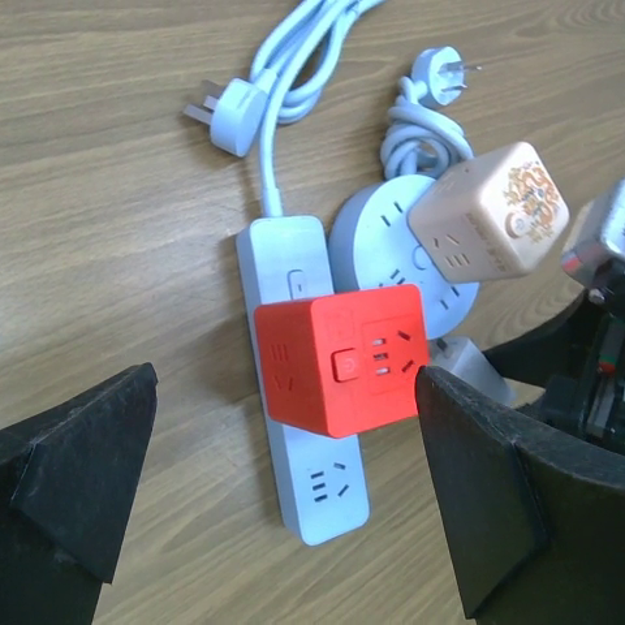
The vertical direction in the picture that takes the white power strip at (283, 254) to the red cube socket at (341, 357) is down.
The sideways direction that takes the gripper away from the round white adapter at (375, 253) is left.
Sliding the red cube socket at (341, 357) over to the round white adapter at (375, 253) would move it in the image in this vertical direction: up.
